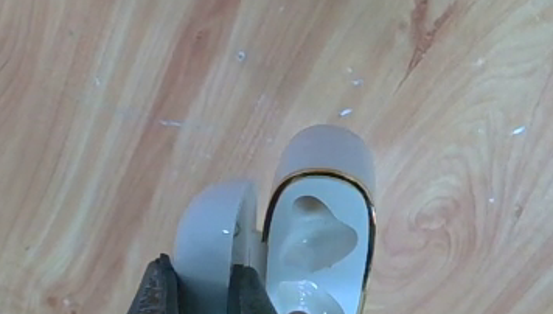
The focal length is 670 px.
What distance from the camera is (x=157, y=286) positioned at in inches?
4.85

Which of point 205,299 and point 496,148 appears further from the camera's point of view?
point 496,148

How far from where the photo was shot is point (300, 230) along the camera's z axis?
13.9cm

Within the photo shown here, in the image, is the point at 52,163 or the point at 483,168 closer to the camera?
the point at 483,168

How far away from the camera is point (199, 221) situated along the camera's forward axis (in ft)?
0.419

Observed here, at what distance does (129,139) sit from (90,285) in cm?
7.3

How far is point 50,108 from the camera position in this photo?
25.7 cm

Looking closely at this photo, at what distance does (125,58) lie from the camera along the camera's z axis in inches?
9.54

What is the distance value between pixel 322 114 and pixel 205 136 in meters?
0.044

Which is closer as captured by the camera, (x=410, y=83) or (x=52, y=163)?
(x=410, y=83)

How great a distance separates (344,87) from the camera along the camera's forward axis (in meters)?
0.228

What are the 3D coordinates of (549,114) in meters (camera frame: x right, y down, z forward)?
(0.083, -0.013, 0.216)

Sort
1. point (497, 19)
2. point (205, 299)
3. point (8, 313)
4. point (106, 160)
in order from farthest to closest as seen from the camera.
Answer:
1. point (8, 313)
2. point (106, 160)
3. point (497, 19)
4. point (205, 299)

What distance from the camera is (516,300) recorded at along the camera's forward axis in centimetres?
24.0

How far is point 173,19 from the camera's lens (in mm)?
233

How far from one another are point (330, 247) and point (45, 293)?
0.637 ft

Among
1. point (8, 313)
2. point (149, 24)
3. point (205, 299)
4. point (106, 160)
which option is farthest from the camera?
point (8, 313)

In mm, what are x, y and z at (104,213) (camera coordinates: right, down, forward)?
(-70, 23, 268)

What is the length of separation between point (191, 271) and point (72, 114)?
0.485ft

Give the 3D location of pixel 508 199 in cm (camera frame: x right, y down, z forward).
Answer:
(7.6, 1.4, 22.8)

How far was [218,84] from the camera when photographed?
0.238m

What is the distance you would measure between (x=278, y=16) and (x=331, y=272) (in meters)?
0.108

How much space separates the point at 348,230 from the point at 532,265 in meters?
0.122
